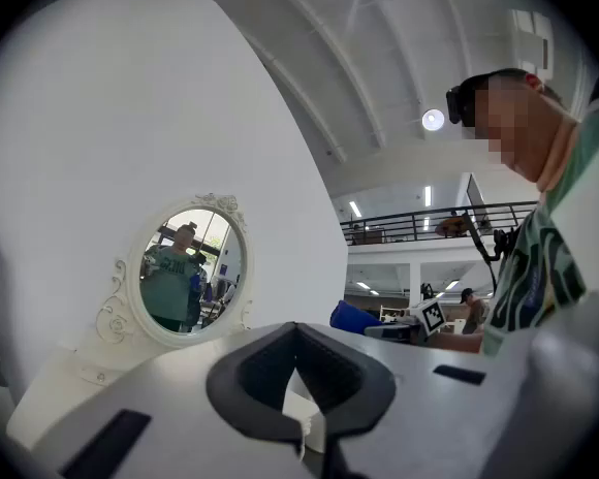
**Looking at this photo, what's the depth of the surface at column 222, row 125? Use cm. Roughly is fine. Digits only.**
74

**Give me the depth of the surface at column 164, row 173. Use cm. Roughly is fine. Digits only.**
50

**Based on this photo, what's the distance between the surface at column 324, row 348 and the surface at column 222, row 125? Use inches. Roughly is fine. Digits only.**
43

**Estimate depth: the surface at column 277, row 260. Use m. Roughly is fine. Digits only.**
0.98

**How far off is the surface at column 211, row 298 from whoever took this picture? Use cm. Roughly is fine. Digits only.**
64

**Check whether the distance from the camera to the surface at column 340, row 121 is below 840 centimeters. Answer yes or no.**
yes

